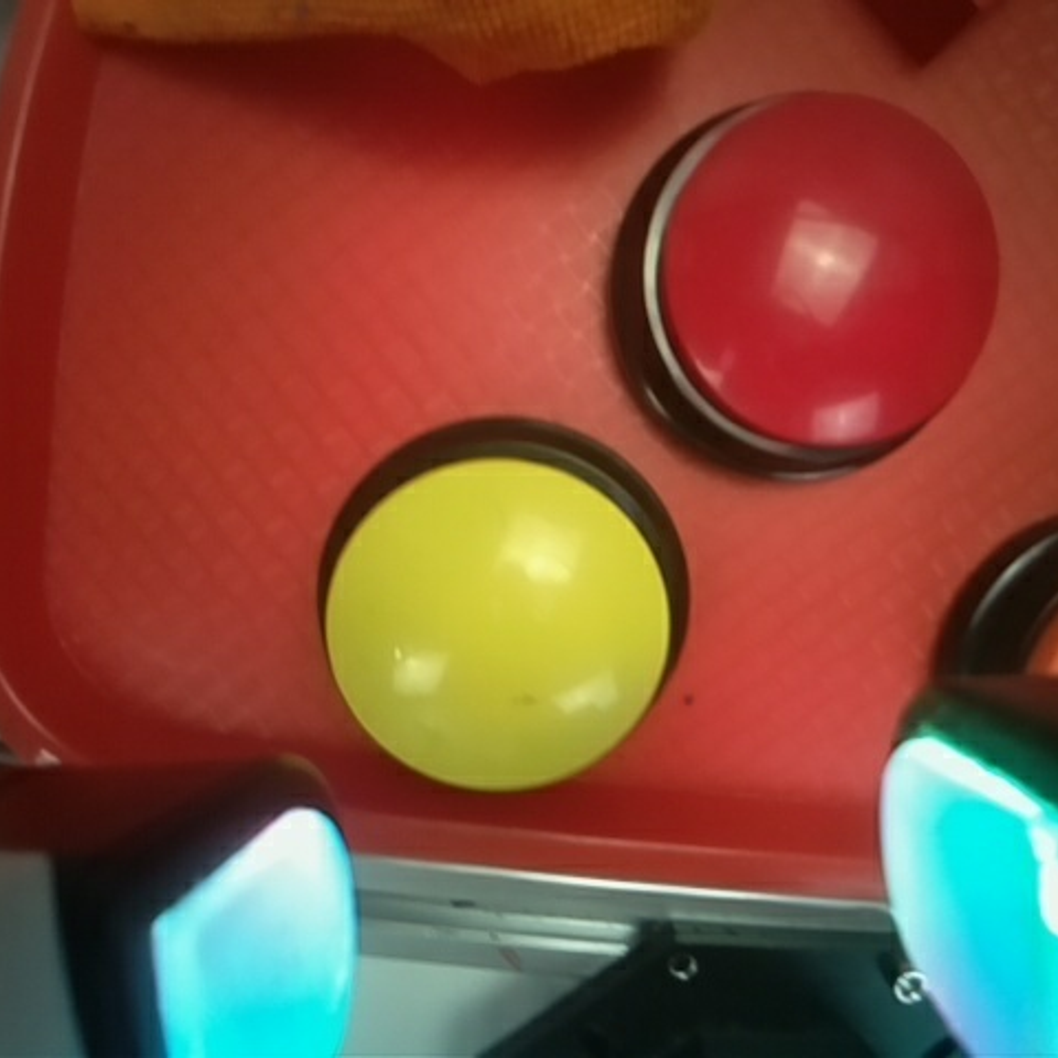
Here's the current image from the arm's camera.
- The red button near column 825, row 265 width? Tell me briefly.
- Approximately 2.8 inches.
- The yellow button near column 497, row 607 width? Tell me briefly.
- Approximately 2.6 inches.
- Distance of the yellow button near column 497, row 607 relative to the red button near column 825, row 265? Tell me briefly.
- Best guess: 3.6 inches.
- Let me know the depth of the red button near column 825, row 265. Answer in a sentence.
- It's 5.4 inches away.
